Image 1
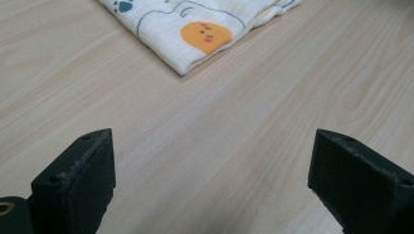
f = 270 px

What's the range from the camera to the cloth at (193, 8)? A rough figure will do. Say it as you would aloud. eight inches
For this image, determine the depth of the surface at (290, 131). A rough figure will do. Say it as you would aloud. seven inches
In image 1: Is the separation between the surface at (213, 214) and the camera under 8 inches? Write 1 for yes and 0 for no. 1
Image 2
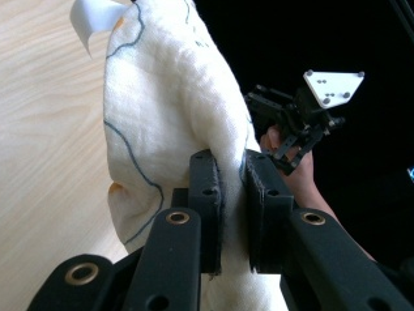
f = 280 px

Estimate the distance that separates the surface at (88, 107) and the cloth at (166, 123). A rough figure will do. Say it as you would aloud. eight inches
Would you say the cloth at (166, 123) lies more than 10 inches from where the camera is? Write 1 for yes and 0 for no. 0
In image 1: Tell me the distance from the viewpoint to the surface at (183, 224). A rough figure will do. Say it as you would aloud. five inches
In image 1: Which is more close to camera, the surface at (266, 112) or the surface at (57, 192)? the surface at (57, 192)
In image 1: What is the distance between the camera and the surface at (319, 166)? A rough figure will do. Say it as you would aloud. four inches
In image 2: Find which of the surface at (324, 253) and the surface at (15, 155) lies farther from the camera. the surface at (15, 155)
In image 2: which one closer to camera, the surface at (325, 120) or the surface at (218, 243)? the surface at (218, 243)
